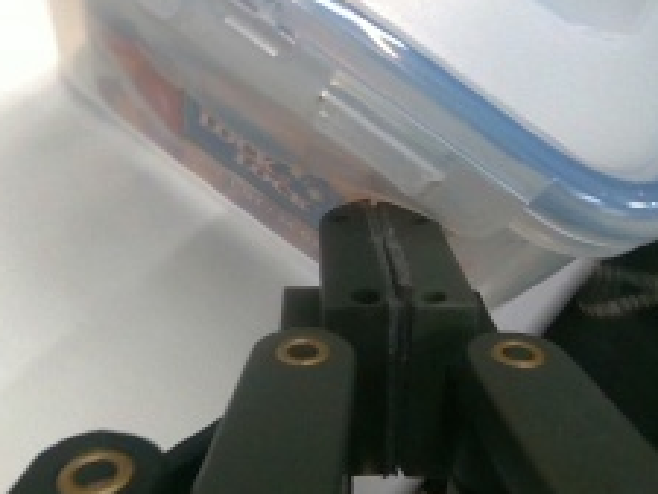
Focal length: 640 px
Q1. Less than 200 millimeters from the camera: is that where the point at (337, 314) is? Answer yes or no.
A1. Yes

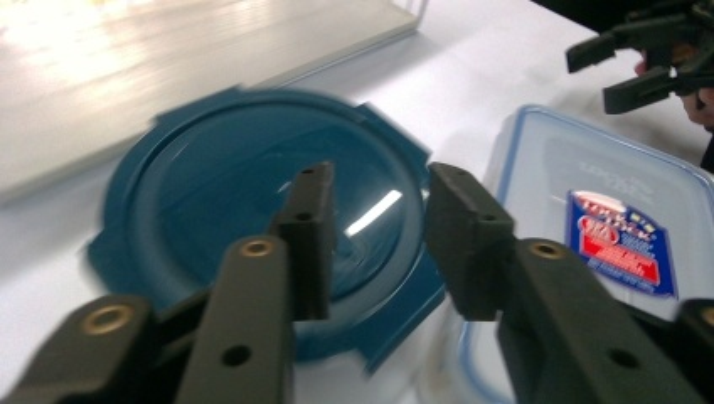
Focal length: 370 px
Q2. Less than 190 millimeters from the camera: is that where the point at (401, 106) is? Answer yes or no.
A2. No

